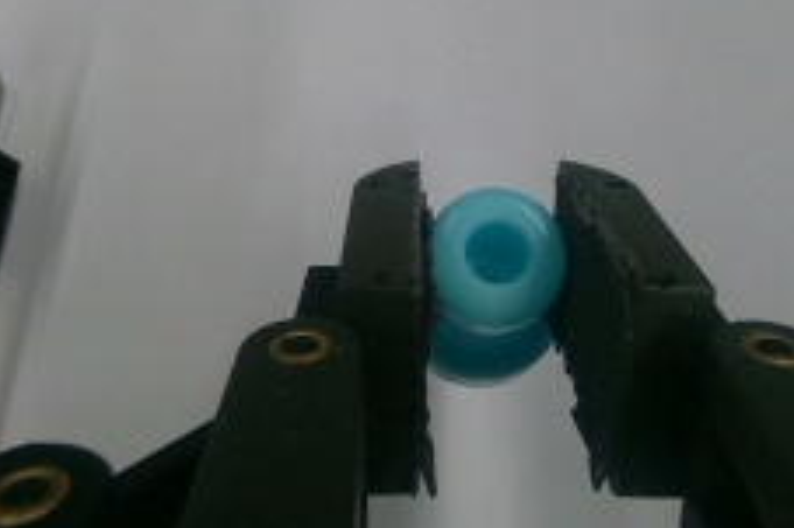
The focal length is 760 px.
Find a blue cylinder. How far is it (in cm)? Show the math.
Location: (498, 239)
Endpoints: (496, 383), (501, 191)
Apparent span = √((501 - 496)² + (383 - 191)²) = 192 px
Real span ≈ 2.6 cm
Depth = focal length × real span / apparent span = 760 × 2.6 / 192 = 10.3 cm
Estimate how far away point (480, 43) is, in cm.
19.6
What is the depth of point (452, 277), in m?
0.096
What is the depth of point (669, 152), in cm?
18.6
